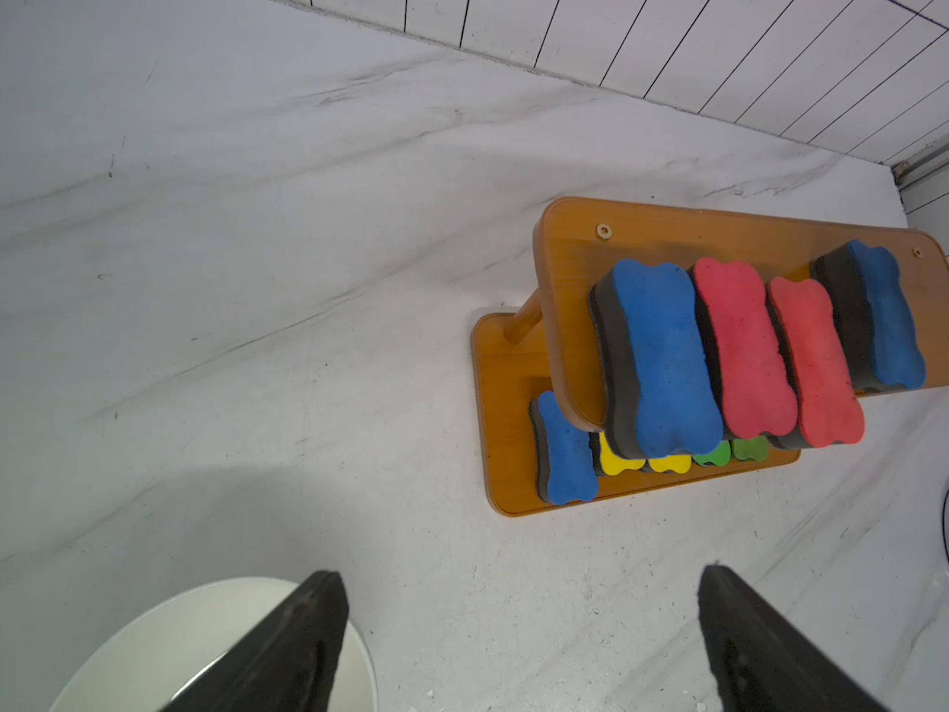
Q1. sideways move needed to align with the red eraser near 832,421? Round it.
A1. Close to 5 inches to the right.

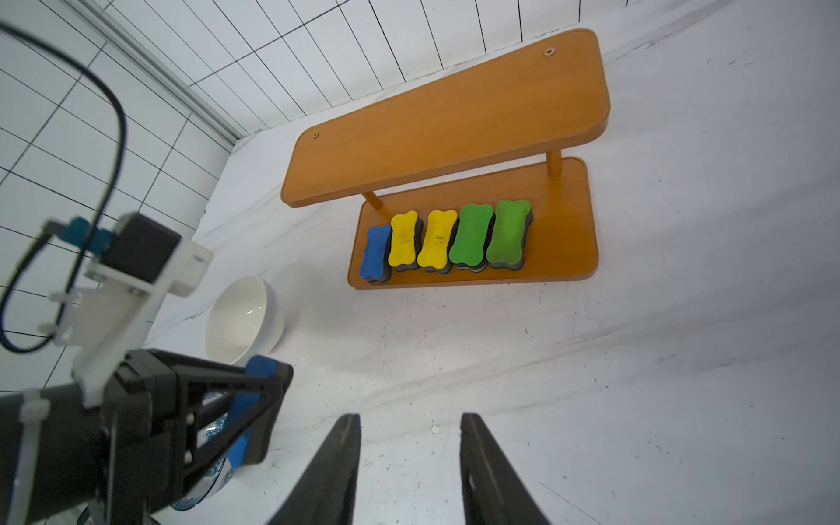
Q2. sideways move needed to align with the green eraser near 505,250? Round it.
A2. Close to 4 inches to the right.

